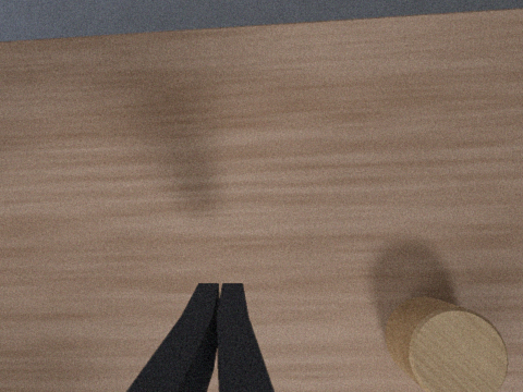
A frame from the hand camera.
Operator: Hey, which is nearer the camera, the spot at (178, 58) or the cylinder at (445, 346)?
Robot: cylinder at (445, 346)
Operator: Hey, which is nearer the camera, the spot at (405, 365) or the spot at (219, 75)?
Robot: spot at (405, 365)
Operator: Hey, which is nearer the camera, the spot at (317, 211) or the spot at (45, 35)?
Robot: spot at (317, 211)
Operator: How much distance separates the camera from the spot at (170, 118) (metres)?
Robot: 0.190
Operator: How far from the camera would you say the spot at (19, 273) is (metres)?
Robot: 0.180
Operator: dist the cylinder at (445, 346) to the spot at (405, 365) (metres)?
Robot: 0.018
